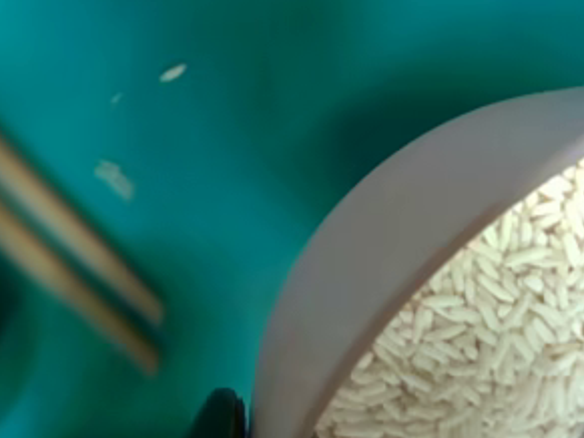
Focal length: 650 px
1. What's the distance from my viewpoint to pixel <448, 53>? Tell me briefly.
Maybe 0.16 metres.
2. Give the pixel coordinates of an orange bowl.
I can't find the orange bowl in this picture.
